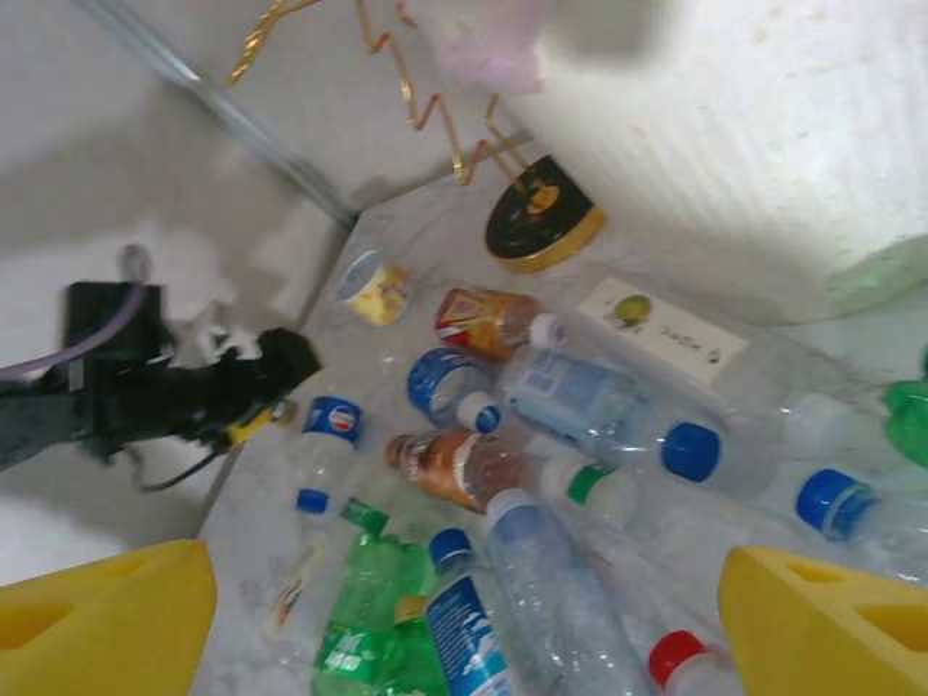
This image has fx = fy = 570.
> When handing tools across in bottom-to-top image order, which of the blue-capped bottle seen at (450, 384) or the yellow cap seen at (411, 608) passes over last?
the blue-capped bottle
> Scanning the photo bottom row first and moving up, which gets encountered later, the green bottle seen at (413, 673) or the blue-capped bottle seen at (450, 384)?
the blue-capped bottle
